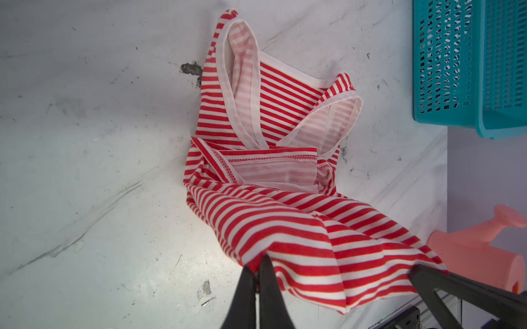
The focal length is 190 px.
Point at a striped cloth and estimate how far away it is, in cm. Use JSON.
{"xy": [277, 117], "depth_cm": 25.3}
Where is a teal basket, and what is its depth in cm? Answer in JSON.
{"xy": [469, 36], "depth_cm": 29.3}
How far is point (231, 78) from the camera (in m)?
0.23
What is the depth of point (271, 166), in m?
0.22
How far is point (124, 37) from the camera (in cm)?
18.8
